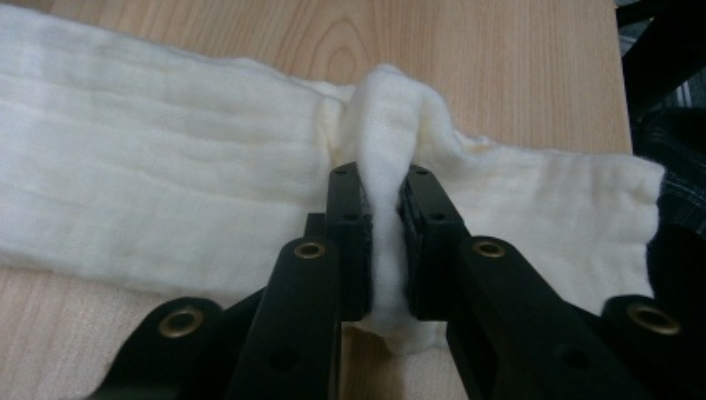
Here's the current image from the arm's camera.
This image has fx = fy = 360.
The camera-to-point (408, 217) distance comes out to 9.0 centimeters.
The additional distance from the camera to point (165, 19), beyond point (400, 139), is 2.1 centimeters.
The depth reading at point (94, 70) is 9.8 centimeters.
